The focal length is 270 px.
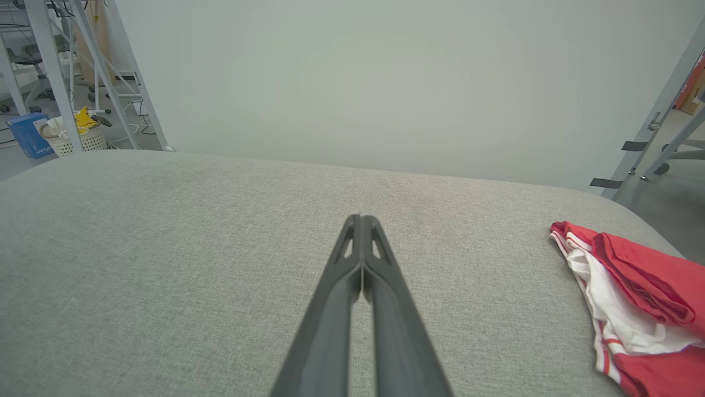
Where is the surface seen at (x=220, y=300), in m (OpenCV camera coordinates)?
(-0.116, 0.092, 0.240)

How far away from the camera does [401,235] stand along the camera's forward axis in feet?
1.020

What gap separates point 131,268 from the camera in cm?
26.7

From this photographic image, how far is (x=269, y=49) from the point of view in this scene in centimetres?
58.4

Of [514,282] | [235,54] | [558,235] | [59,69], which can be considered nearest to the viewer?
[514,282]

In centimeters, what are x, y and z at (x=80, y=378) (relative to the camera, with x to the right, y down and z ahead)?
(-20.1, 13.5, 18.9)

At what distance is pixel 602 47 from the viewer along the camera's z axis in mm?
455

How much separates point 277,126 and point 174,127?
0.340 metres

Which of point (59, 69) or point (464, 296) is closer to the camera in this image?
point (464, 296)

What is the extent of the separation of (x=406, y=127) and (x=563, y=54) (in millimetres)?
310

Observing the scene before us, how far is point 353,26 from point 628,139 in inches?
23.50

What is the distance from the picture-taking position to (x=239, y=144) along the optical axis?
751mm

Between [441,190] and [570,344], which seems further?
[441,190]

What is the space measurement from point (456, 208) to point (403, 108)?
0.309 m

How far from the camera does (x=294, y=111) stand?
2.141 ft

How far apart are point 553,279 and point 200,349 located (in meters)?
0.325

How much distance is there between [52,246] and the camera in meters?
0.291

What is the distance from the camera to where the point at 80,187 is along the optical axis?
0.394 metres

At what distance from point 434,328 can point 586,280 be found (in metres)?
0.168

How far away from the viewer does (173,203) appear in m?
0.356

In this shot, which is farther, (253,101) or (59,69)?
(59,69)

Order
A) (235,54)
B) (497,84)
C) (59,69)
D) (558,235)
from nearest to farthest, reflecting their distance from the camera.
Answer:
1. (558,235)
2. (497,84)
3. (235,54)
4. (59,69)

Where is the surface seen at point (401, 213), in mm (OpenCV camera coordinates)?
(65, 20, 348)
